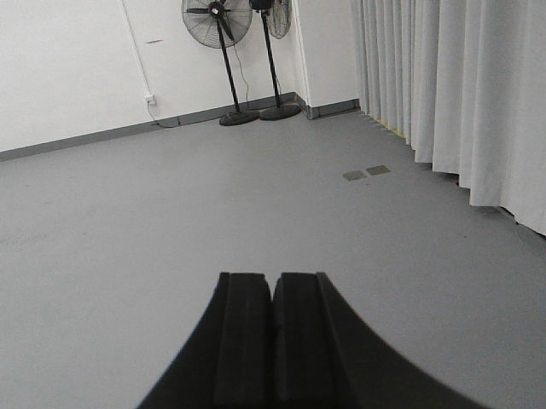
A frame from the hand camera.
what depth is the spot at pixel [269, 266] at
The depth is 1710 mm.
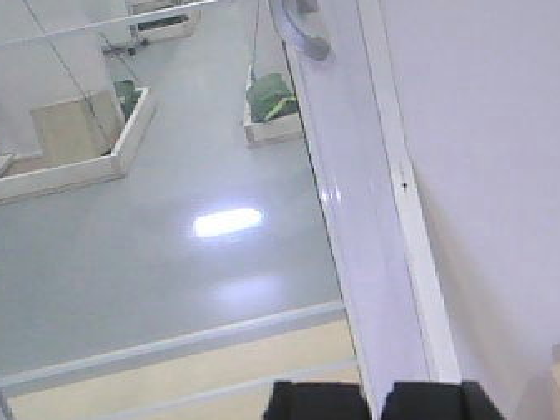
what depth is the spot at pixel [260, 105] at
The depth is 1134 mm.
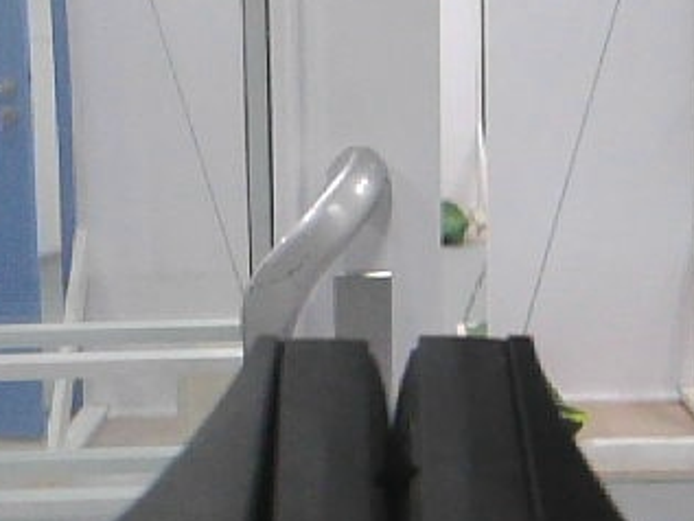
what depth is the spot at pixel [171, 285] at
The depth is 537 mm.
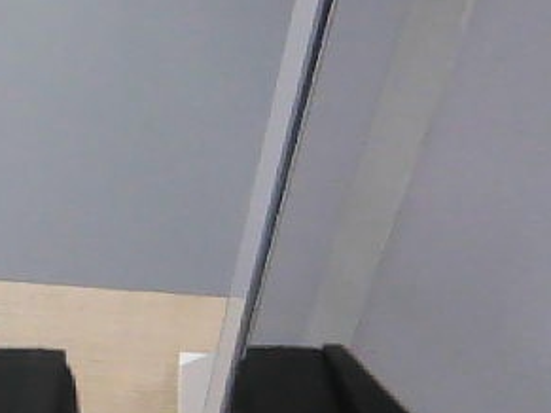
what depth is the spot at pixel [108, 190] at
The depth is 1582 mm.
